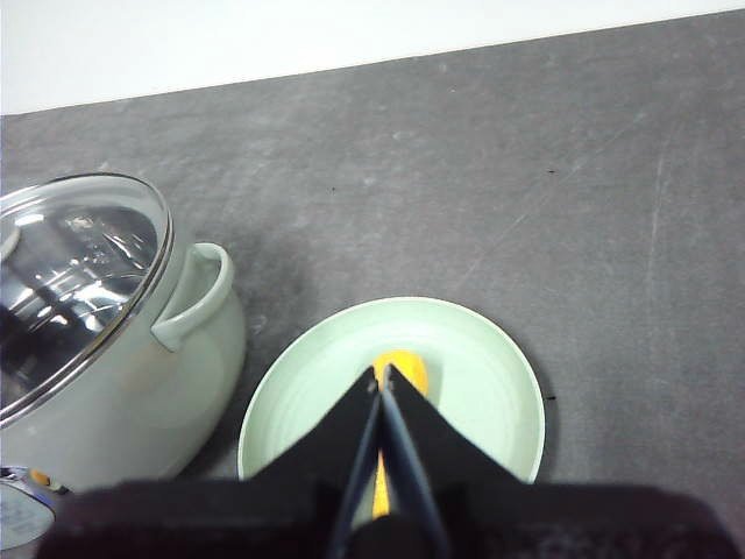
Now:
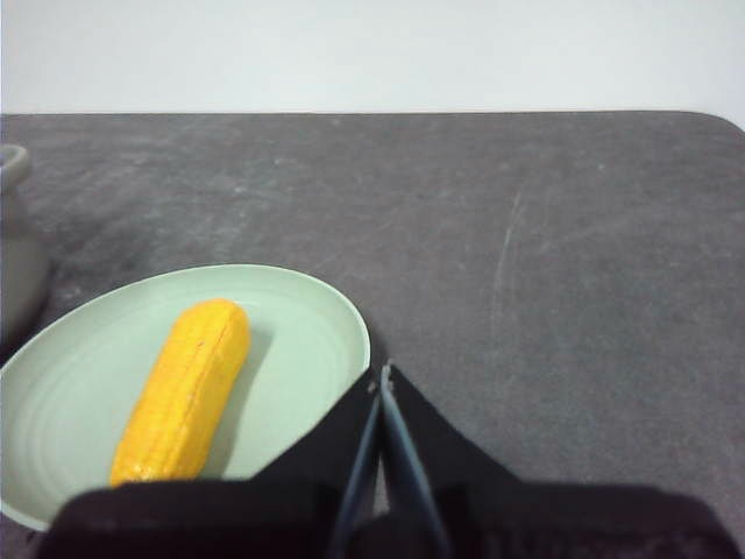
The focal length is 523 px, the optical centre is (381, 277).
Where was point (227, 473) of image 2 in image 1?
hidden
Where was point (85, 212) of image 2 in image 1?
[241, 224]
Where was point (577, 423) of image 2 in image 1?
[743, 458]
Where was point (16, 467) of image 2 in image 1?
hidden
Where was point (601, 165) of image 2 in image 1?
out of view
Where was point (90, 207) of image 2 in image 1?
[243, 218]
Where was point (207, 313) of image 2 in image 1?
hidden
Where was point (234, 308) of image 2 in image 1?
[414, 359]
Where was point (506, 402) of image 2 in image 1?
[673, 436]
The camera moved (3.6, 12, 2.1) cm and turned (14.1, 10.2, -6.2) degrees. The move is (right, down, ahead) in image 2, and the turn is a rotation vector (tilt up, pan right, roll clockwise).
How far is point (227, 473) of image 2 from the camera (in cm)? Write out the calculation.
Same point in image 1: hidden, so can't triangulate
Depth by eye ≈ 25.2 cm
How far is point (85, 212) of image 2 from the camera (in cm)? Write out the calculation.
Same point in image 1: (241, 224)
Lens distortion: small
Corrected for the turn = (241, 224) rotated by (-14.1, -10.2, 6.2) degrees = (134, 333)
Parallax in y = 333 − 212 = 121 px
Pixels from centre = 333 − 277 = 56 px
Depth = (focal length × move down − pixels from centre × move ahead) ÷ parallax = (523 × 12 − 56 × 2.1) ÷ 121 = (6276 − 117.6) ÷ 121 = 6158.4 ÷ 121 = 50.9 cm
